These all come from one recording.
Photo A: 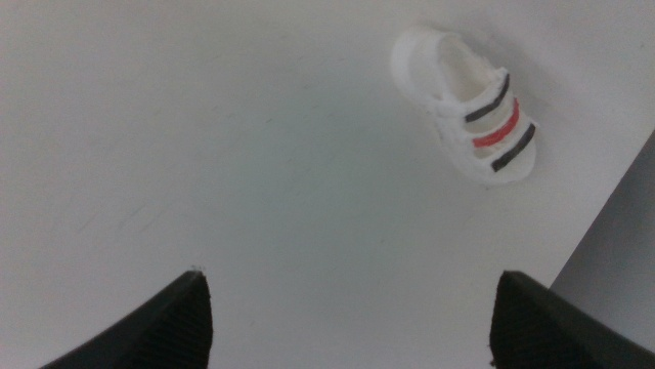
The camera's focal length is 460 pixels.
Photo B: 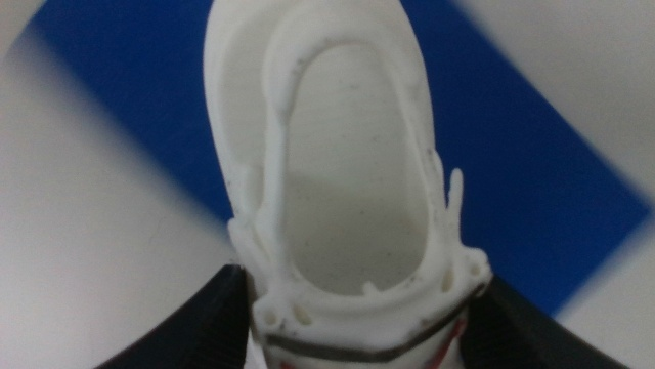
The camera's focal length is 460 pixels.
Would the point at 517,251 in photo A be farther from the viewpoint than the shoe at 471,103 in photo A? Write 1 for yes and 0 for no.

1

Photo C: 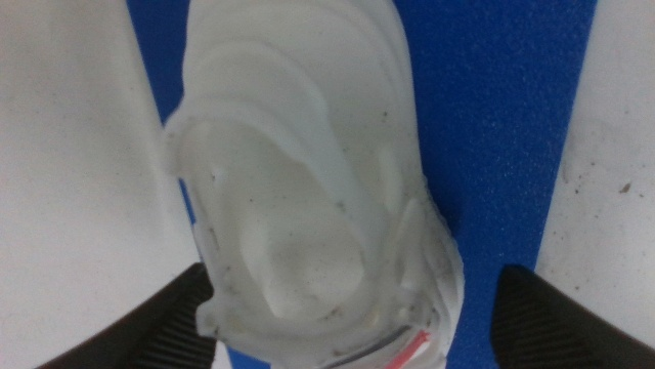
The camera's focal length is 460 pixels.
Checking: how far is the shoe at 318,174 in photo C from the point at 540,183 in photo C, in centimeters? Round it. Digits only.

6

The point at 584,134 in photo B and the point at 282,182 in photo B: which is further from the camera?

point at 584,134 in photo B

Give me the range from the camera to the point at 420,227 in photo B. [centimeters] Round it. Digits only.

13

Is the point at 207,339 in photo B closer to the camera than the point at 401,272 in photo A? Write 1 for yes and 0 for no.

1

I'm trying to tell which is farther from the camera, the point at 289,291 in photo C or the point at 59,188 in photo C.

point at 59,188 in photo C

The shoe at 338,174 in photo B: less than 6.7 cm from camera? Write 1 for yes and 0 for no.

0

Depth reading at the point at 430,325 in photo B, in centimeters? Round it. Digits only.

11

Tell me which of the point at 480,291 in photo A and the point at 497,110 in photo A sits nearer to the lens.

point at 497,110 in photo A

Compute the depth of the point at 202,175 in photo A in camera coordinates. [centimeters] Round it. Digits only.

30

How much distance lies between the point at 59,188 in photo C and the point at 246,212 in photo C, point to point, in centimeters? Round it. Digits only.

7

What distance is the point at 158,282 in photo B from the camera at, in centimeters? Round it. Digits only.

16

